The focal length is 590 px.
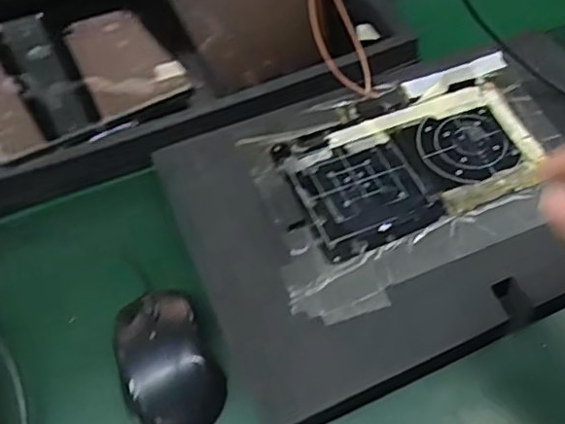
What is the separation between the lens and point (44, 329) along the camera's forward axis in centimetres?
46.2

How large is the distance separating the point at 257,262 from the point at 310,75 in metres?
0.199

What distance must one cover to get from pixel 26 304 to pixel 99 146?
0.465 feet

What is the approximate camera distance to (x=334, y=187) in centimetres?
48.0

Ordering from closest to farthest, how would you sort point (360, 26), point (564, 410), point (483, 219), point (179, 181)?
point (564, 410) < point (483, 219) < point (179, 181) < point (360, 26)

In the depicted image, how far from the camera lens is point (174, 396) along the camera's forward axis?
39.6 centimetres

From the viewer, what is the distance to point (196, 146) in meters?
0.516

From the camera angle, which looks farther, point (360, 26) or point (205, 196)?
point (360, 26)

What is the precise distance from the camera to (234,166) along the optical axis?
499 millimetres

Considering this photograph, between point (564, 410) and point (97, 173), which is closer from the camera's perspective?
point (564, 410)

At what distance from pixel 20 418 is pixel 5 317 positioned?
8.8cm

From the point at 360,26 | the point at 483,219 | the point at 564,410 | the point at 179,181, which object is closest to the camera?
the point at 564,410

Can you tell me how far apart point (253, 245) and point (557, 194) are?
22.7 centimetres

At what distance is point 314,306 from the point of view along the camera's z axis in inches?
16.45

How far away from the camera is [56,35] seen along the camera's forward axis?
0.758m

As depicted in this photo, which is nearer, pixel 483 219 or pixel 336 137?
pixel 483 219

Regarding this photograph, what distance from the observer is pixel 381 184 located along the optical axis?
0.478 meters

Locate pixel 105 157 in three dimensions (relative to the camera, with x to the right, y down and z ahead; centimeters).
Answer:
(-14.1, -4.3, 52.9)

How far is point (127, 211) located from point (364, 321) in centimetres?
21.7

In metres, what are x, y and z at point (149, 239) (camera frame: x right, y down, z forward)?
(-0.101, 0.023, 0.492)

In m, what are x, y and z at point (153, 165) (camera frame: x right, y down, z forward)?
(-0.100, -0.035, 0.507)

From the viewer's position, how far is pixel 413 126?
0.511m

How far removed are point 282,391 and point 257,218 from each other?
139mm
